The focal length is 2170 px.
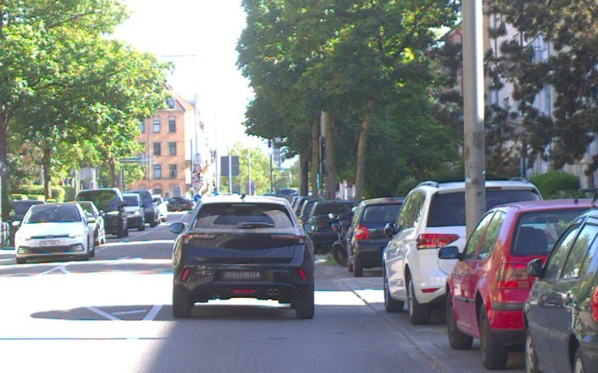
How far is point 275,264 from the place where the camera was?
85.2 feet

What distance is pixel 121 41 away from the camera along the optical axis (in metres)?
74.3

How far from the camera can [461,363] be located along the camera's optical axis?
19.9m

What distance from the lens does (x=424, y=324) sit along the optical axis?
26.1 m

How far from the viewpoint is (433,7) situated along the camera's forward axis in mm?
48242

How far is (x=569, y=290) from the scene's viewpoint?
14886mm

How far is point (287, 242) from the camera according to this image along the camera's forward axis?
2613 centimetres

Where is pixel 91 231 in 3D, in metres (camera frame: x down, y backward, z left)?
(1.11, -52.75, 5.05)

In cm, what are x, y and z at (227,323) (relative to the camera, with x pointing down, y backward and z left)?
(166, -2627, 87)

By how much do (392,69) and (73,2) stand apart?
103 feet

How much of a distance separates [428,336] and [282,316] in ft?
14.8

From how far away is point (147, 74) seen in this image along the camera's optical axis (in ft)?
249

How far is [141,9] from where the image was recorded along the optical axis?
75795 mm

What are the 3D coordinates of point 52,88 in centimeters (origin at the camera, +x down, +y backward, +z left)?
(-329, -7292, 829)
